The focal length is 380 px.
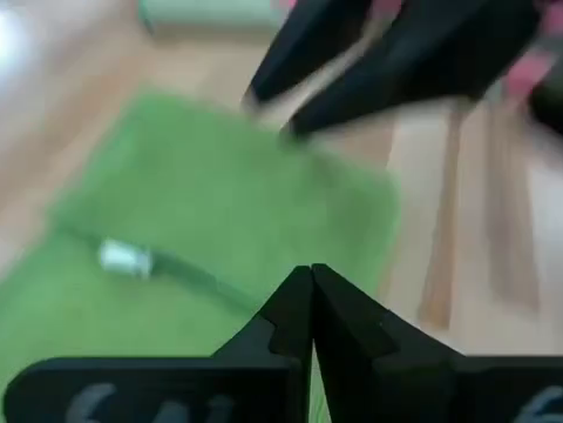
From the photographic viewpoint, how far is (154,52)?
0.285 meters

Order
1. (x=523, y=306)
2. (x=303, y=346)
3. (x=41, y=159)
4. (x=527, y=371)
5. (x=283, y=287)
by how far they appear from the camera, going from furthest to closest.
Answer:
(x=41, y=159) > (x=523, y=306) > (x=283, y=287) > (x=303, y=346) > (x=527, y=371)

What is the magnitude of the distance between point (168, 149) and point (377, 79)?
0.137 meters

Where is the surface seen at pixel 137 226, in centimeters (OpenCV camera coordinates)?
(-7.2, 0.7, 18.8)

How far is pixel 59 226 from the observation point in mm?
183

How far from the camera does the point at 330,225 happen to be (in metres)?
0.203

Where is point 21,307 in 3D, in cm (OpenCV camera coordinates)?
(-11.0, 4.0, 15.6)

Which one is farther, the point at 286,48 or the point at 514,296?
the point at 514,296

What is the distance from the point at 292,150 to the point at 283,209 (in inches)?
1.85

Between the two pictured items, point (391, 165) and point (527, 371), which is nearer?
point (527, 371)

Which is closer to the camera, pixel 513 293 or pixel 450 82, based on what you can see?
pixel 450 82

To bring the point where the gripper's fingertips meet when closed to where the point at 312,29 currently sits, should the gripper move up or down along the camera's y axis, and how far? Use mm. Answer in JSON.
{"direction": "up", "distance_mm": 87}

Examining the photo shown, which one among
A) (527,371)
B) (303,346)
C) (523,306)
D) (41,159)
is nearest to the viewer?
(527,371)

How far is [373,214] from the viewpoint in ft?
0.694

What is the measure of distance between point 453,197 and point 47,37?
310mm

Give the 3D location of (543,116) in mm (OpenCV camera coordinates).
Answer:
(100, -36, 146)

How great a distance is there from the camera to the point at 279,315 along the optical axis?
7.3 centimetres

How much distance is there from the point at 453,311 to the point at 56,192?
0.207 metres

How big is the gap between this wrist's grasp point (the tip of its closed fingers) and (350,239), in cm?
9.4

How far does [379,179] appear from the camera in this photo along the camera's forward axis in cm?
22.9

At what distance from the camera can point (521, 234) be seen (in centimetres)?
21.5

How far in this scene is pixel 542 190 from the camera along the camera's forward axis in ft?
0.785

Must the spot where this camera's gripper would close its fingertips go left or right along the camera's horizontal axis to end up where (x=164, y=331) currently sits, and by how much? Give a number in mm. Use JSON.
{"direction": "left", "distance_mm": 57}

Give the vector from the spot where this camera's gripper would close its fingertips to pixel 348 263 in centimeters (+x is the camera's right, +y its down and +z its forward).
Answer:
(2.6, 0.6, 8.0)

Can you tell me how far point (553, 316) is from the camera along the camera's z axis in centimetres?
18.4

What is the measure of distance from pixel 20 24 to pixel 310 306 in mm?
339

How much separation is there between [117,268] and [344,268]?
0.352 ft
